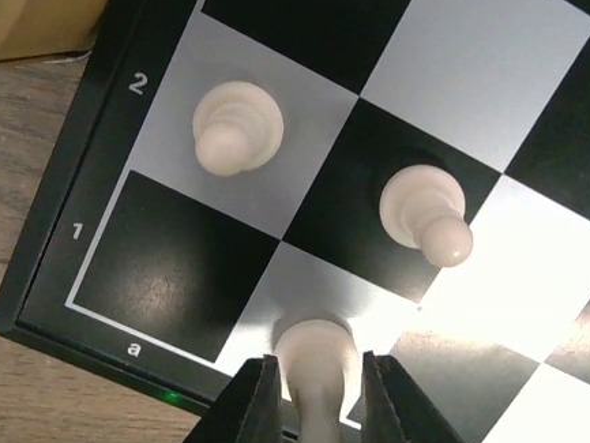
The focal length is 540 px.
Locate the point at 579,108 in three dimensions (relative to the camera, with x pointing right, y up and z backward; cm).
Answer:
(5.3, 2.1, -9.6)

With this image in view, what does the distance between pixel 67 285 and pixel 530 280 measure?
94 millimetres

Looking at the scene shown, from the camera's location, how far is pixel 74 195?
10.3cm

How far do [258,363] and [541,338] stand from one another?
0.063 meters

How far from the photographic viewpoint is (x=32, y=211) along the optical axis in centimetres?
10.6

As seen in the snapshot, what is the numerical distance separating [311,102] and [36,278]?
0.065 m

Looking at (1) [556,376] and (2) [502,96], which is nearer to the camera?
(2) [502,96]

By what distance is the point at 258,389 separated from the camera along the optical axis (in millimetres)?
79

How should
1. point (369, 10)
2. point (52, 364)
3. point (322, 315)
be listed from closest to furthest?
point (369, 10), point (322, 315), point (52, 364)

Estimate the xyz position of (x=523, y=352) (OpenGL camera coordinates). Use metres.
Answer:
(0.049, -0.028, -0.114)

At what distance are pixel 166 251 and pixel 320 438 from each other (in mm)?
45

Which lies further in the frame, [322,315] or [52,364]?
[52,364]

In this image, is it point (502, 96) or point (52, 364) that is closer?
point (502, 96)

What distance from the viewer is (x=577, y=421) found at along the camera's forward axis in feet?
0.395

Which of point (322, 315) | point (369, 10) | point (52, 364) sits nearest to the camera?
point (369, 10)

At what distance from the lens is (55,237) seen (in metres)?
0.106

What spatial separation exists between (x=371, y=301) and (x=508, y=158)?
39 mm

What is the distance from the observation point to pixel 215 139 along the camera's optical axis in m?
0.075

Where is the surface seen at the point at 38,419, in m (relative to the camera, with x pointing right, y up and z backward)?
(-0.065, -0.050, -0.141)

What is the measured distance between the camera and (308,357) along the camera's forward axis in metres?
0.103

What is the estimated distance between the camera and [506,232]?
0.104m

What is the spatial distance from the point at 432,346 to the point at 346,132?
50mm

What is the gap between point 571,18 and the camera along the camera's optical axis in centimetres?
9.0
